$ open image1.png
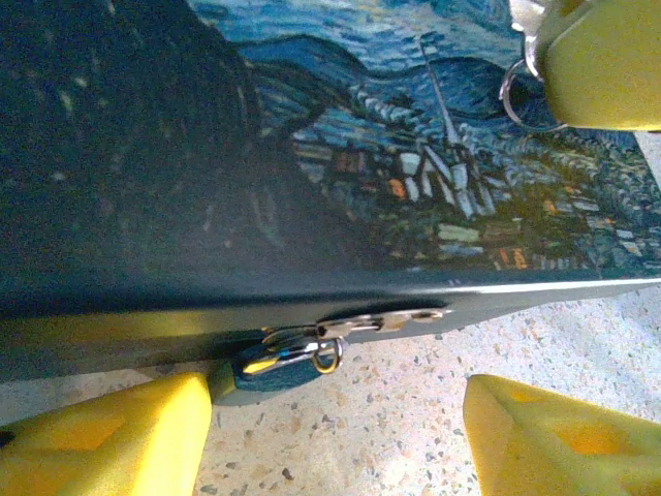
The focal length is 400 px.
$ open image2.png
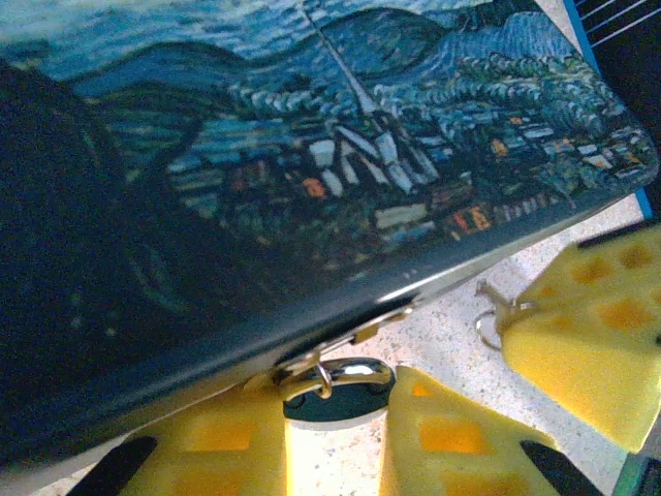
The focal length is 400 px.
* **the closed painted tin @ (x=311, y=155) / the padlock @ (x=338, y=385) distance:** 45 millimetres.
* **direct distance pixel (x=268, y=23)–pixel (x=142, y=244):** 40 millimetres.
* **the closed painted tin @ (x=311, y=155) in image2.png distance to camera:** 55 millimetres.
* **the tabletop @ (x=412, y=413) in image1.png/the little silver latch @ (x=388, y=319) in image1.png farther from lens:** The tabletop.
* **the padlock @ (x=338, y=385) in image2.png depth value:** 77 millimetres.
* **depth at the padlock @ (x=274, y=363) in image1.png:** 76 millimetres.
